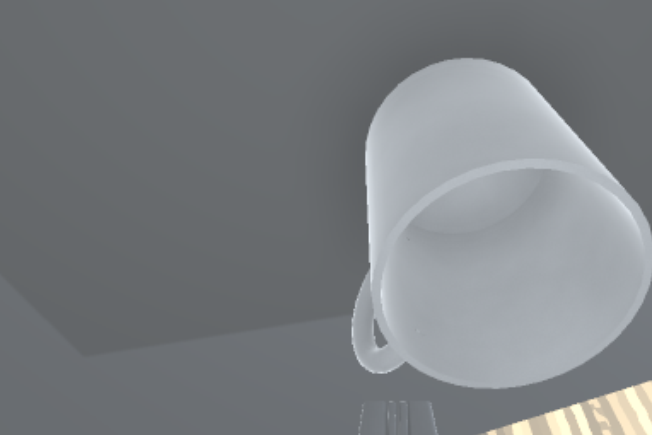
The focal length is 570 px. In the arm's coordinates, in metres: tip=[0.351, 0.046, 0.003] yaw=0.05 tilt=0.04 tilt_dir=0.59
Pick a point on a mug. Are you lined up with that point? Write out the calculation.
Mug: at (492, 239)
Spot straight below the gripper: (382, 258)
Gap right in the image ≈ 0.058 m
Gap up in the image ≈ -0.052 m (measured in the arm's xy plane; from this camera angle, the point appears above the landing spot)
Image right, in the arm's axes = (cos(yaw), sin(yaw)) = (cos(0.05), sin(0.05)) = (0.999, 0.050)
Image up, in the arm's axes = (-sin(yaw), cos(yaw)) = (-0.050, 0.999)
Move = gap right · image right + gap up · image up = 0.058 · (0.999, 0.050) + (-0.052) · (-0.050, 0.999) = (0.061, -0.049) m
Goal = tip + move = (0.351, 0.046) + (0.061, -0.049) = (0.412, -0.003) m
Distance to move = √(0.061² + (-0.049)²) = 0.078 m
Lined up (within 0.02 m)? 0.078 ≥ 0.02, so no
